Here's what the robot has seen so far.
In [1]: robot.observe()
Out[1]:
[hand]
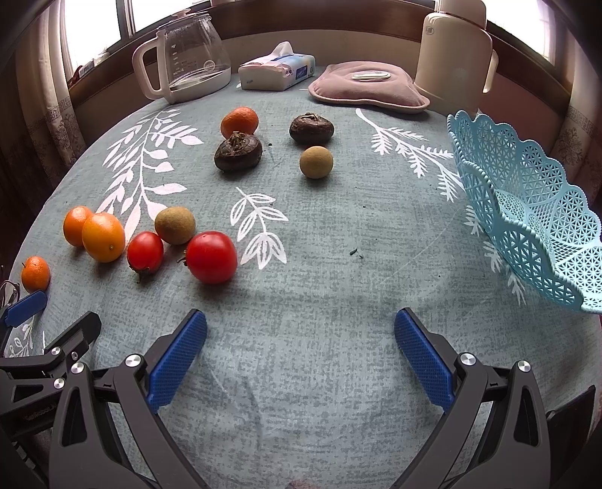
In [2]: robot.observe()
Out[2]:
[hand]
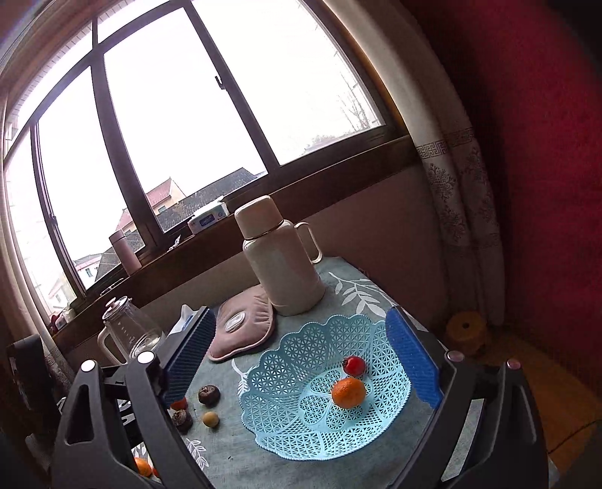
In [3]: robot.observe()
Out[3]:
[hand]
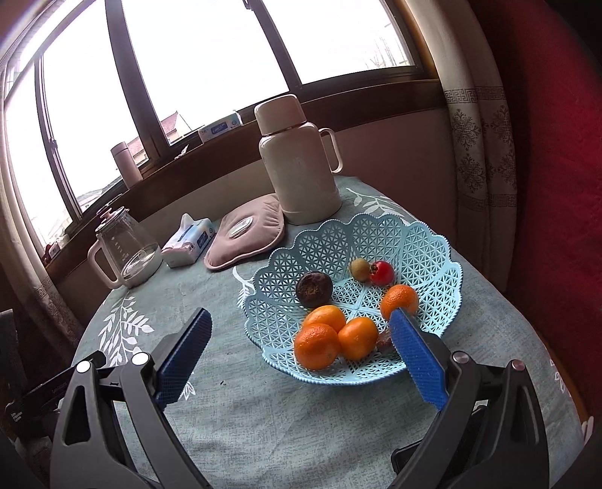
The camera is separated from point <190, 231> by 50.6 cm.
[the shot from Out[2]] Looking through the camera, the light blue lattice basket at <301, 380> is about 30.0 cm away.
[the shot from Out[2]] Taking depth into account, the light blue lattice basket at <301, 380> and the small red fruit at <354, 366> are 8.7 cm apart.
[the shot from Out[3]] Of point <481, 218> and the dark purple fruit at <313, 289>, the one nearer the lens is the dark purple fruit at <313, 289>.
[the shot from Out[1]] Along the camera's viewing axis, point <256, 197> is 16.5 cm out.
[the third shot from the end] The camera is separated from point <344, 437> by 7.4 cm.
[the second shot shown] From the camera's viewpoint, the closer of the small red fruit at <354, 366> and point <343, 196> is the small red fruit at <354, 366>.
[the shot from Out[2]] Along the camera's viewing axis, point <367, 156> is 72.6 cm out.
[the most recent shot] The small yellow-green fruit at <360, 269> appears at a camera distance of 26.3 cm.
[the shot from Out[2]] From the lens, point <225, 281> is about 71.7 cm away.
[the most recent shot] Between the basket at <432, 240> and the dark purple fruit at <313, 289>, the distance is 14.3 cm.
